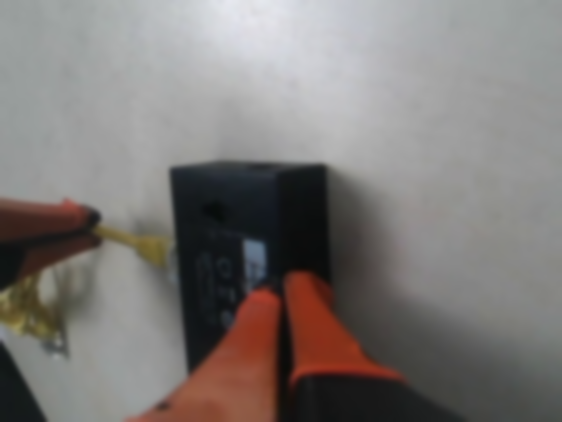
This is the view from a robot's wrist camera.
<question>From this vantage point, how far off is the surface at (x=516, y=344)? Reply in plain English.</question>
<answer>From where the picture was taken, the surface at (x=516, y=344) is about 10.1 centimeters away.</answer>
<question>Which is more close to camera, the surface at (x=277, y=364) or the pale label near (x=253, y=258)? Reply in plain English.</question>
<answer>The nearer to the camera, of the surface at (x=277, y=364) and the pale label near (x=253, y=258), is the surface at (x=277, y=364).</answer>
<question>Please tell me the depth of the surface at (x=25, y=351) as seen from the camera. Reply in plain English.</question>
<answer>The surface at (x=25, y=351) lies at roughly 38.1 centimeters from the camera.</answer>
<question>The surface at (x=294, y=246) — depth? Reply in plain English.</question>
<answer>As far as I can tell, the surface at (x=294, y=246) is 11.5 centimeters from the camera.</answer>
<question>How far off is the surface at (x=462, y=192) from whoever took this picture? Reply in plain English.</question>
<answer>The range from the camera to the surface at (x=462, y=192) is 10.4 centimeters.</answer>
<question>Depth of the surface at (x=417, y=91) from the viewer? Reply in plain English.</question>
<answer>The range from the camera to the surface at (x=417, y=91) is 10.7 centimeters.</answer>
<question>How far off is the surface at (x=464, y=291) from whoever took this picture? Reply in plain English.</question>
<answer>The surface at (x=464, y=291) is at a depth of 10.7 centimeters.</answer>
